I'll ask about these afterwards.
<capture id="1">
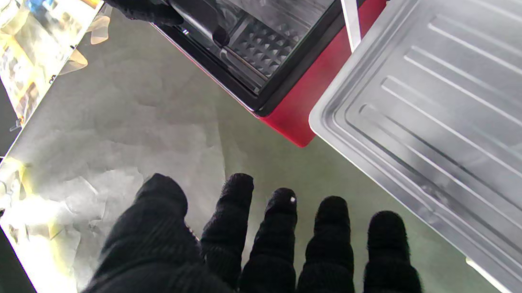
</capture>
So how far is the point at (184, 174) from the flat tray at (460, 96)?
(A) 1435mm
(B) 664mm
B
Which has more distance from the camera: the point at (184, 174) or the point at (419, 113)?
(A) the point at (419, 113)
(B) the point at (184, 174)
B
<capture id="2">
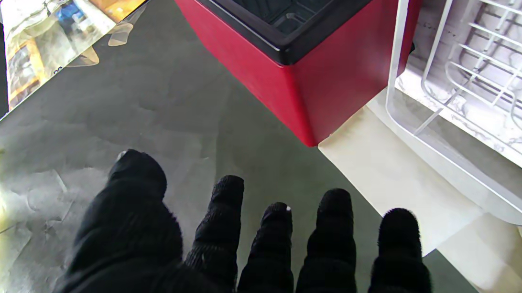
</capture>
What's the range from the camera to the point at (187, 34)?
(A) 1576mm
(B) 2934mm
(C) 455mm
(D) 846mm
D
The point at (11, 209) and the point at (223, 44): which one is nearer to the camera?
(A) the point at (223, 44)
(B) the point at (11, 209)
A
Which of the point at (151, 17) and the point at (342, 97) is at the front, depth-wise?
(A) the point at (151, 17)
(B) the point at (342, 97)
B
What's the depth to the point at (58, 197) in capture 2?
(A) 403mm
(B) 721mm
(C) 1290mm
B
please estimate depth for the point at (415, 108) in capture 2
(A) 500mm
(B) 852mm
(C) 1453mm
A
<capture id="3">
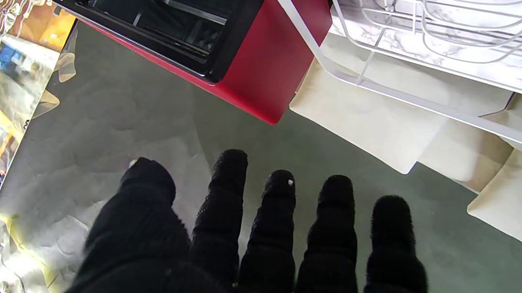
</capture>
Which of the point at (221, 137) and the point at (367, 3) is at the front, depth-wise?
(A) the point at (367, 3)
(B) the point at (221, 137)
A
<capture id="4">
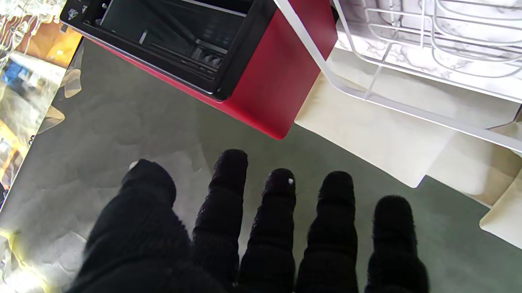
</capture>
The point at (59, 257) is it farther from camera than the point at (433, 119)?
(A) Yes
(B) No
A
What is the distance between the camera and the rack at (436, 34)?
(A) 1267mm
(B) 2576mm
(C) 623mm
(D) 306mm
D
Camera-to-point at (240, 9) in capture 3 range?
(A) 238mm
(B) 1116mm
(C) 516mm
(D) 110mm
A
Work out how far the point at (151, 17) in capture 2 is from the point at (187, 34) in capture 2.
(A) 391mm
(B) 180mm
B
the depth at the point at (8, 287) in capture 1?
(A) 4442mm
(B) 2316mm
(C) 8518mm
B
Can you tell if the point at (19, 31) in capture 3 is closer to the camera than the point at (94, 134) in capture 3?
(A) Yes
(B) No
B
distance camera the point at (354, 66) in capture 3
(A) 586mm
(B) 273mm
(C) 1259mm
A
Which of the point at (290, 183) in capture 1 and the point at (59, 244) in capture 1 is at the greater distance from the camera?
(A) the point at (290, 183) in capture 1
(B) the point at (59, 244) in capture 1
B
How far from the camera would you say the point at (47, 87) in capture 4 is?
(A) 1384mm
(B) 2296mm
A
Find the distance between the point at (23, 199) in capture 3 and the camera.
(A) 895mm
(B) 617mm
A
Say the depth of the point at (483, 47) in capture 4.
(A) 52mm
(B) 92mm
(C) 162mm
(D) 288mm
D
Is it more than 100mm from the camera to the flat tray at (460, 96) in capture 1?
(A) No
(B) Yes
B
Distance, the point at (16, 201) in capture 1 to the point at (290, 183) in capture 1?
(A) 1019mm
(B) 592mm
A
